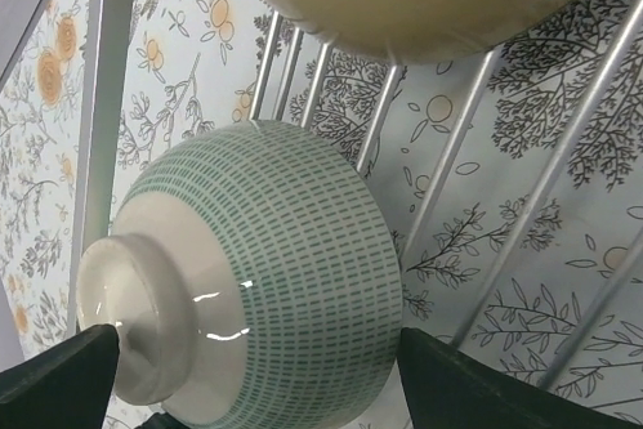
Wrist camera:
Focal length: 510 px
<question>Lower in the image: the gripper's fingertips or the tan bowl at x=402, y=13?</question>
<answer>the gripper's fingertips</answer>
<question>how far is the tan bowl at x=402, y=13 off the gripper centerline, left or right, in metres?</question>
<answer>0.028m to the right</answer>
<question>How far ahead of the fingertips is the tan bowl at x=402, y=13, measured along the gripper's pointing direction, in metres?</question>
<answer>0.017m</answer>
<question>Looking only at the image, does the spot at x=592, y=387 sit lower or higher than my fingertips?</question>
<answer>lower</answer>
